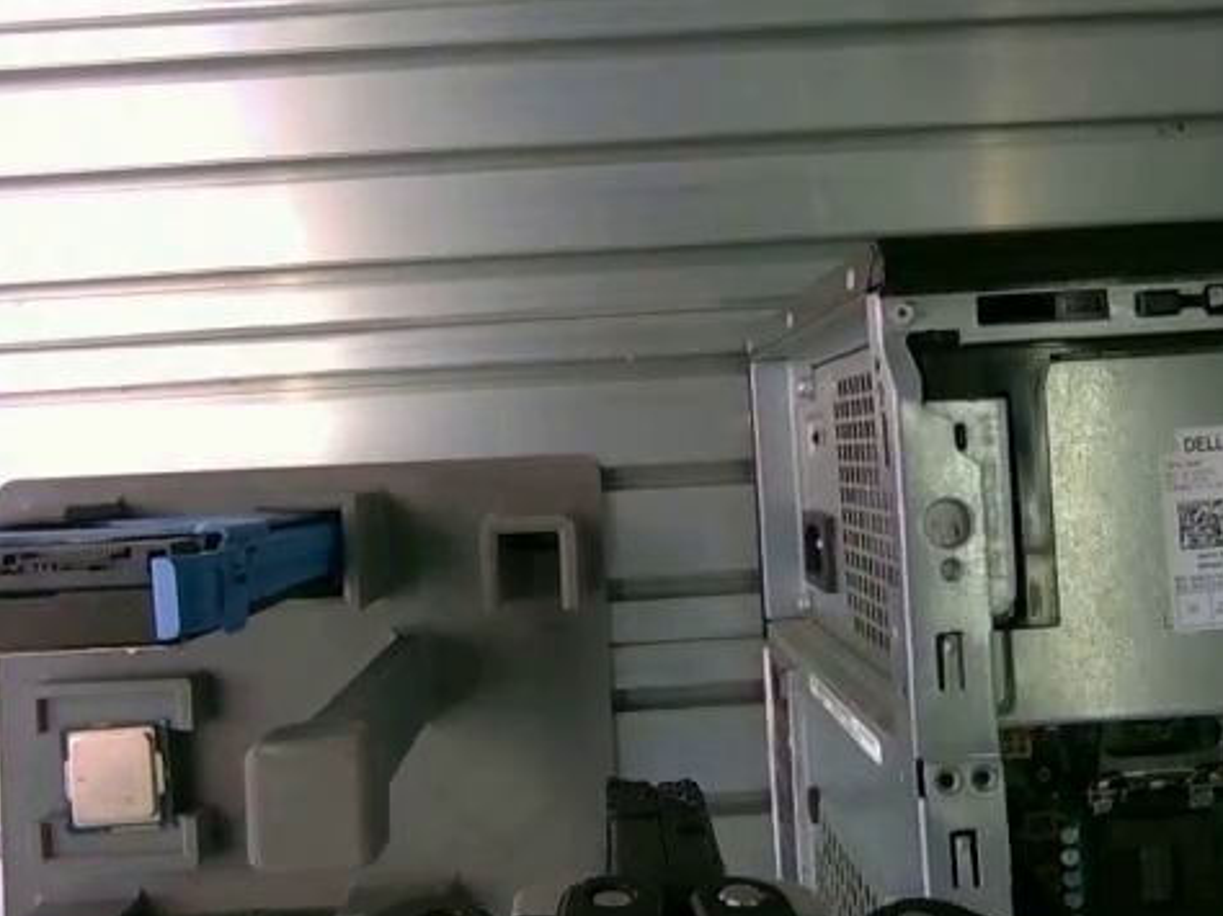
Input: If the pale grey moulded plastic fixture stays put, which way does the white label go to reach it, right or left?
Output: left
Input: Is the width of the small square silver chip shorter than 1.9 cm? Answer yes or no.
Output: No
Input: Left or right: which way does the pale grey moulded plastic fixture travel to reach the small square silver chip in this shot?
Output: left
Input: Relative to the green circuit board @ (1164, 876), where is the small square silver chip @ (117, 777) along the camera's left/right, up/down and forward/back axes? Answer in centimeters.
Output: 35.8 to the left, 3.5 up, 0.3 back
